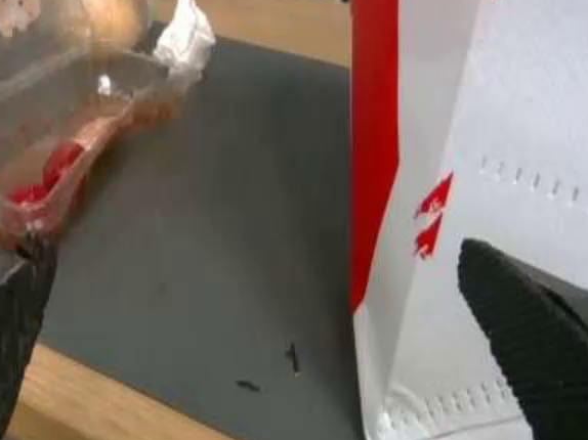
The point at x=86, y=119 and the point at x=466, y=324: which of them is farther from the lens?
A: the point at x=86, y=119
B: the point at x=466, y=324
A: the point at x=86, y=119
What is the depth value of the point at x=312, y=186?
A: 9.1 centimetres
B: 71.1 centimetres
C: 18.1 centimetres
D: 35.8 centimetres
D: 35.8 centimetres
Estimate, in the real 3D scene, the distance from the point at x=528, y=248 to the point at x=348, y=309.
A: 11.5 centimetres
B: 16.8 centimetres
A: 11.5 centimetres
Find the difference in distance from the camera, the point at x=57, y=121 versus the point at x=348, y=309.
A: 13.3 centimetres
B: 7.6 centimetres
B: 7.6 centimetres
